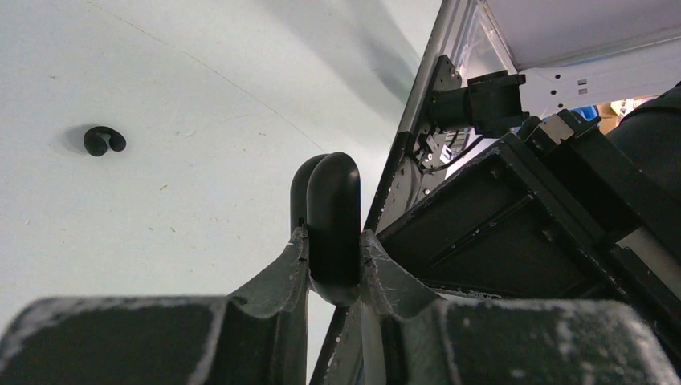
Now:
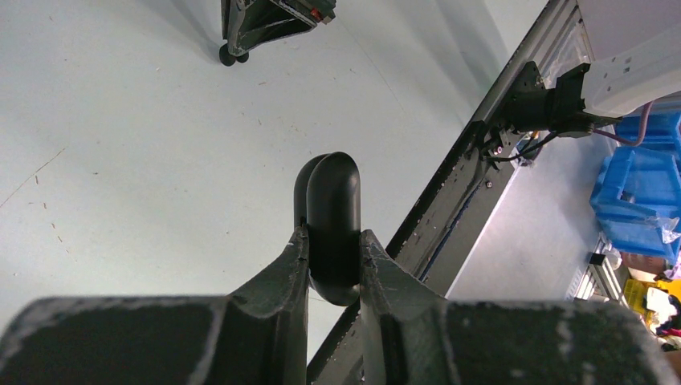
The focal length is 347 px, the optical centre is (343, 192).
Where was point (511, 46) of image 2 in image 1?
[420, 44]
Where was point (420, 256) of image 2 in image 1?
hidden
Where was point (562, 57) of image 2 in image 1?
[471, 39]
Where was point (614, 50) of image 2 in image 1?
[517, 20]
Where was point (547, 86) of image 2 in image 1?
[462, 75]
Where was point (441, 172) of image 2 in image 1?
[378, 197]
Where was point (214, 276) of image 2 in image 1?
out of view
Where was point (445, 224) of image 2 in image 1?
hidden
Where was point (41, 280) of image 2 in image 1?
out of view
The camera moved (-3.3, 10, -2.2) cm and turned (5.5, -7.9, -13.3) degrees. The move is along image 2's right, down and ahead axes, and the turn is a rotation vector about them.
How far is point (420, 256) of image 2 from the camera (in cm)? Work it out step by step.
Same point in image 1: hidden, so can't triangulate
Depth by eye ≈ 47.3 cm
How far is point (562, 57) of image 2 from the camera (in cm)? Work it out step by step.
Same point in image 1: (471, 39)
Lens distortion: small
Without the rotation = (471, 39) rotated by (-5.5, 7.9, 13.3) degrees = (553, 108)
Parallax in y = 108 − 57 = 51 px
Pixels from centre = 108 − 192 = -84 px
Depth = (focal length × move down − pixels from centre × move ahead) / parallax = (347 × 10 − (-84) × (-2.2)) / 51 = (3470 − 184.8) / 51 = 3285.2 / 51 = 64.4 cm
